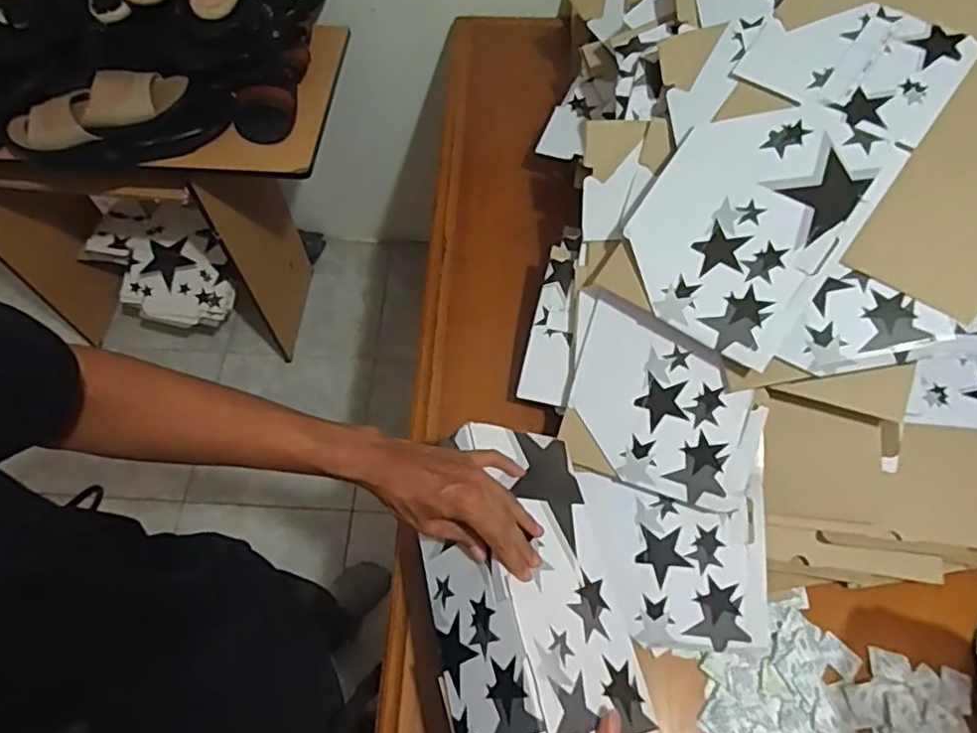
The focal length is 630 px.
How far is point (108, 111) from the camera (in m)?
0.991
